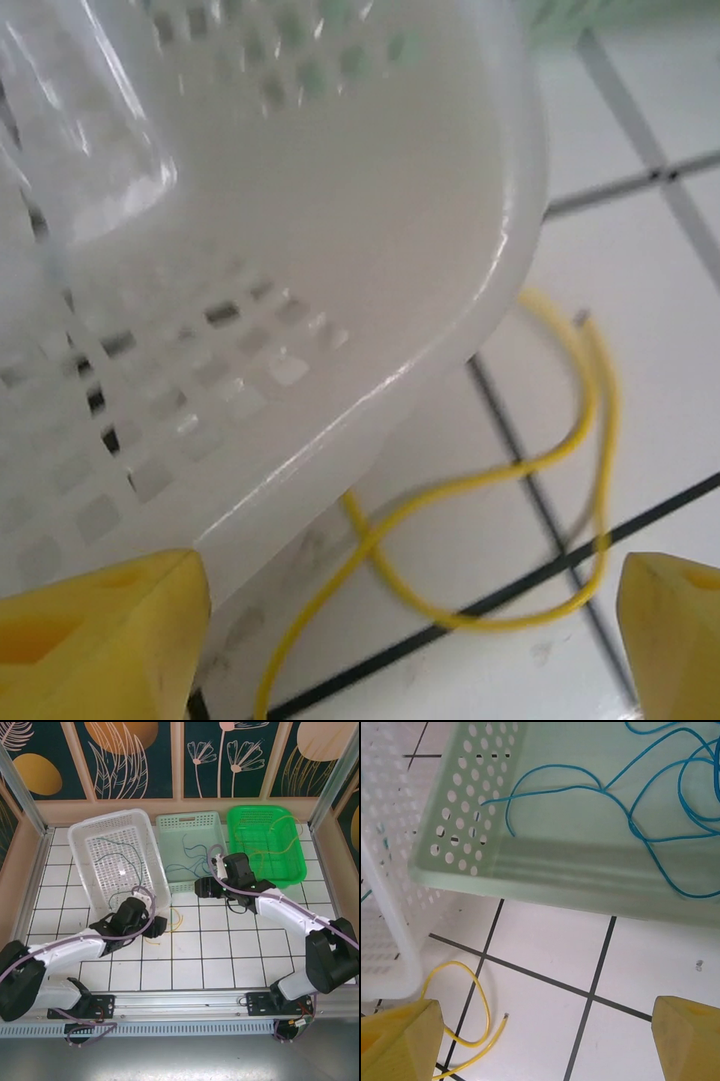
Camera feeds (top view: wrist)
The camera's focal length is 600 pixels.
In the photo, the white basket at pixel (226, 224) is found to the left of the gripper.
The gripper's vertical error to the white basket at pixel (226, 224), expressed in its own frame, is 3.4 centimeters up.
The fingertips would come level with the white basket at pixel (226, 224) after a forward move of 9.5 centimeters.
